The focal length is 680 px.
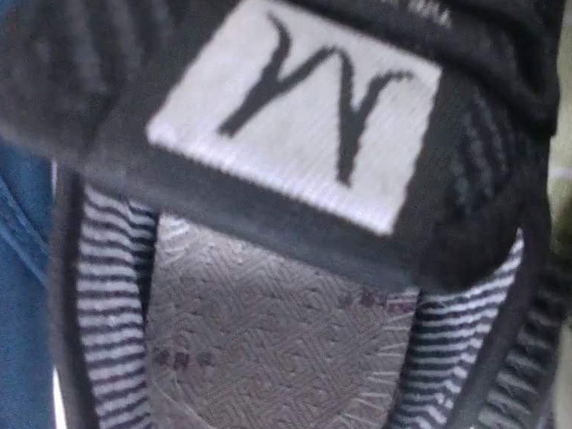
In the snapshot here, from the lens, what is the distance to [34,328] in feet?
0.565

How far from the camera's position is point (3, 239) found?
0.524 feet

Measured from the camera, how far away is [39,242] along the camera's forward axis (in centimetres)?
16.8

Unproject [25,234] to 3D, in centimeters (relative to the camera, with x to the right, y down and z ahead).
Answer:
(-5.9, 0.5, 16.4)

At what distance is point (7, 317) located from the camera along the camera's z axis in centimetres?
16.5

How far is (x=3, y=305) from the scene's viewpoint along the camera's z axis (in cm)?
16.3

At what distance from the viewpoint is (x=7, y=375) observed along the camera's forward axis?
16.8cm

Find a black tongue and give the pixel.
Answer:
(108, 79)

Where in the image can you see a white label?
(295, 111)

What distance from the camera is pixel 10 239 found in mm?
161

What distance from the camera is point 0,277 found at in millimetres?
161
